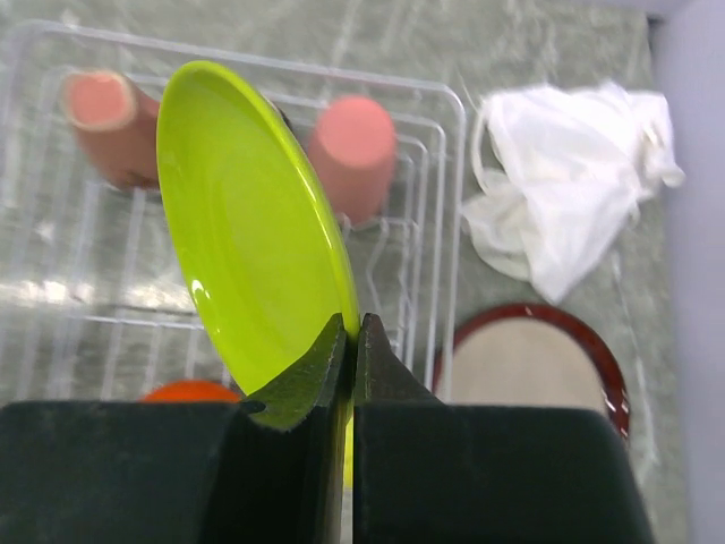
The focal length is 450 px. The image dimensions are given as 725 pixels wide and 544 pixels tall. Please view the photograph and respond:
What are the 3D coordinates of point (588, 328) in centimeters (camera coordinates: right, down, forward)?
(20.6, 5.5, 41.9)

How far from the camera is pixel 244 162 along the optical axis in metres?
0.178

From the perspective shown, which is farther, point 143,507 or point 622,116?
point 622,116

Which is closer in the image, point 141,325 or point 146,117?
point 146,117

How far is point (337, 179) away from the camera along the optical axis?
1.029ft

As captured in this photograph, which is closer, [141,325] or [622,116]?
[141,325]

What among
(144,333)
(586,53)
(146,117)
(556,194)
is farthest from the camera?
(586,53)

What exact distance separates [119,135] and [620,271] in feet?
1.529

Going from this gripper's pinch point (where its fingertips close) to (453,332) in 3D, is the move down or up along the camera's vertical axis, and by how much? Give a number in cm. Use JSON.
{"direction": "down", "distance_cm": 3.9}

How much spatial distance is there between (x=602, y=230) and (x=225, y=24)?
1.368 feet

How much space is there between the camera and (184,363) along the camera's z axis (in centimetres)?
38.4

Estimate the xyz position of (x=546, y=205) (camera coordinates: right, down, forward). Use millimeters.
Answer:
(162, -59, 410)

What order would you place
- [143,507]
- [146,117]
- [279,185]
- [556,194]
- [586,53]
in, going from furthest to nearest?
1. [586,53]
2. [556,194]
3. [146,117]
4. [279,185]
5. [143,507]

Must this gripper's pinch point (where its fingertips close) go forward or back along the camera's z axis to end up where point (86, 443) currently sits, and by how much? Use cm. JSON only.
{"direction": "back", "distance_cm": 11.7}

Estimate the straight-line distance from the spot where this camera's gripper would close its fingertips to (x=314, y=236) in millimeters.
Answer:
36

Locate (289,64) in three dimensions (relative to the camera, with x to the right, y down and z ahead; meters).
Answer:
(-0.080, -0.201, 0.433)

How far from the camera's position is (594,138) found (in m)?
0.440

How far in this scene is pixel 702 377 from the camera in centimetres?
44.9

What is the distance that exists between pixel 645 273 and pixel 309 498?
1.640 ft

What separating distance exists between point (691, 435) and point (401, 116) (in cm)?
44.3

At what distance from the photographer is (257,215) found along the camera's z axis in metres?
0.188

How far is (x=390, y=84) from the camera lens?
444mm

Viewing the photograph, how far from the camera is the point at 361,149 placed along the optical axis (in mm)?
296

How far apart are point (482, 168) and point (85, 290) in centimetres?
37.8

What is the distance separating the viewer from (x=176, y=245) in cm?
22.6

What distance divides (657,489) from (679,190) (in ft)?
1.029

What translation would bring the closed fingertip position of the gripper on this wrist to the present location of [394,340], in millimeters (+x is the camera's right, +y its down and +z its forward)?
(27, 47, 265)
